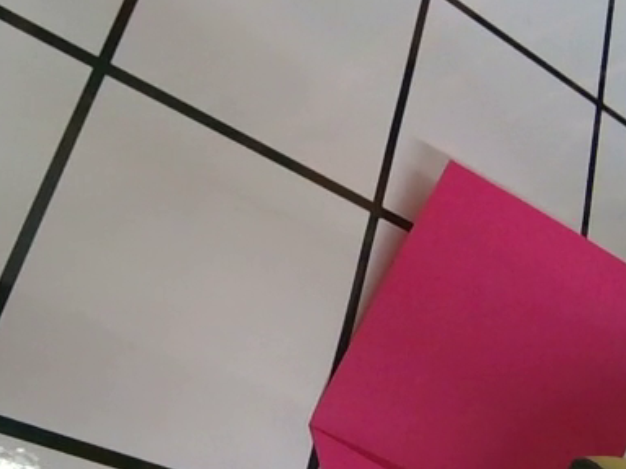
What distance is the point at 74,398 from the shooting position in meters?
0.157

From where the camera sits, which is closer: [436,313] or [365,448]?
[365,448]

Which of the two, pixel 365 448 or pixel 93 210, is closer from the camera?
pixel 93 210

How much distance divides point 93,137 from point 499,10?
0.607ft

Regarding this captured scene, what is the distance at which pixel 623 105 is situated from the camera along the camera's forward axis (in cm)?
31.1

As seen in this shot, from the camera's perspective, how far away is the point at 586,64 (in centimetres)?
30.2

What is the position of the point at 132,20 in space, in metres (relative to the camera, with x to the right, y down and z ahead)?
(-0.053, -0.064, 0.188)

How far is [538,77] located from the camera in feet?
0.928

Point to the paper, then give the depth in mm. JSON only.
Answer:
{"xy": [491, 378], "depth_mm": 227}

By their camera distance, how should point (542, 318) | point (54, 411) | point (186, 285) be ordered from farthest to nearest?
point (542, 318) > point (186, 285) > point (54, 411)

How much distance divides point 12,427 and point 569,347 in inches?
7.57

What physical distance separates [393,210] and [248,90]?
0.064m

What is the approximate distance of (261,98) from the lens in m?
0.206

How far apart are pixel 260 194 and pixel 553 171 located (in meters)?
0.138

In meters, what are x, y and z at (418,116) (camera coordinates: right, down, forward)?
(0.038, -0.043, 0.241)

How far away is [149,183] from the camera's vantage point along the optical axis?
18.0cm

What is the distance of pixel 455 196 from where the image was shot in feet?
0.767

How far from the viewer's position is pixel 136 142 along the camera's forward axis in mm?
180
